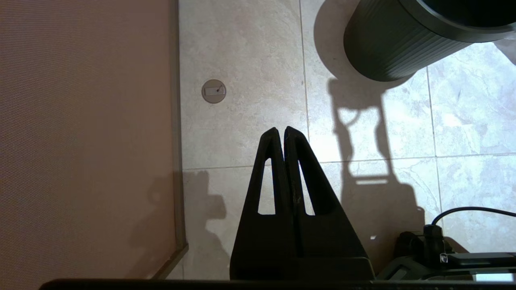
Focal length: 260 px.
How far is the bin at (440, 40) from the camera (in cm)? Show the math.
True size ≈ 29.3 cm
Edges: (343, 40), (496, 40)
Size in the image = 496 - 343 = 153 px
Depth = focal length · true size / size in the image = 260 · 29.3 / 153 = 49.8 cm
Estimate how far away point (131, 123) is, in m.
0.399
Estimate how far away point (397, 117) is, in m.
0.632
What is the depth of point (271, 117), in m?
0.633
